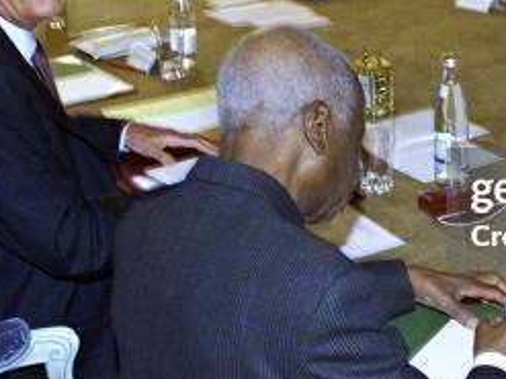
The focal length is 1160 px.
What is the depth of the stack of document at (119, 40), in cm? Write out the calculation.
Endpoints: (72, 46), (157, 34)
Physical span ≈ 25.5 cm
Span in pixels = √((157 - 72)² + (46 - 34)²) = 86 px
Distance from the camera = focal length · physical span / span in pixels = 1160 · 25.5 / 86 = 344.0 cm
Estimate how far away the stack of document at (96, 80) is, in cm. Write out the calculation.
Endpoints: (55, 86), (133, 86)
Physical span ≈ 21.1 cm
Span in pixels = 133 - 55 = 78 px
Distance from the camera = focal length · physical span / span in pixels = 1160 · 21.1 / 78 = 313.8 cm
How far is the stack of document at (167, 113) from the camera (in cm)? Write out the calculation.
Endpoints: (103, 114), (216, 101)
Physical span ≈ 27.9 cm
Span in pixels = √((216 - 103)² + (114 - 101)²) = 114 px
Distance from the camera = focal length · physical span / span in pixels = 1160 · 27.9 / 114 = 283.9 cm
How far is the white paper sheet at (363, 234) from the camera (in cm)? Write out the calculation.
Endpoints: (346, 212), (399, 249)
Physical span ≈ 12.0 cm
Span in pixels = √((399 - 346)² + (249 - 212)²) = 65 px
Distance from the camera = focal length · physical span / span in pixels = 1160 · 12.0 / 65 = 214.2 cm
